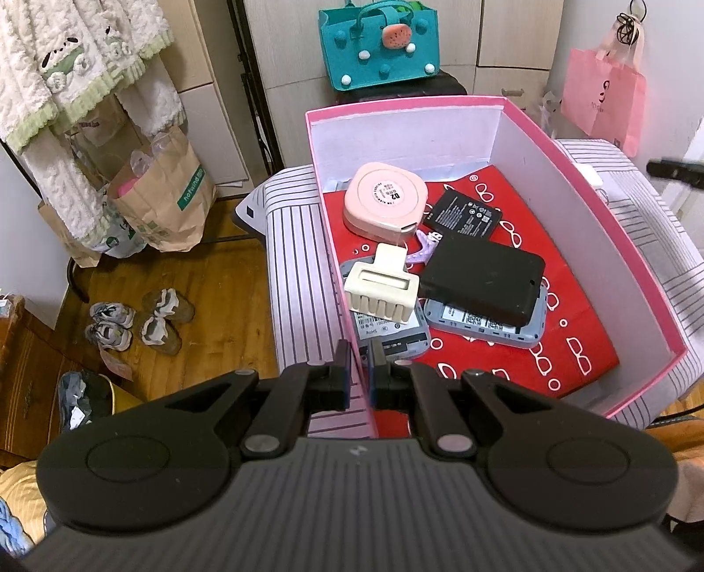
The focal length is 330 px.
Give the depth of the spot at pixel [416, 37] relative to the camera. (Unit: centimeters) Looks like 66.4 cm.
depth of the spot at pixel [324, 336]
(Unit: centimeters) Roughly 25.6 cm.
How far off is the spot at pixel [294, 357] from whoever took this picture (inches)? Close to 9.9 in.
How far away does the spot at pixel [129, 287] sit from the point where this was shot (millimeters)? That's 1123 mm.
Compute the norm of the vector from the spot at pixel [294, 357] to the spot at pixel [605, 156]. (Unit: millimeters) They're about 552 mm apart.
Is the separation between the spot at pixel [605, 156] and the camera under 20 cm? Nope.
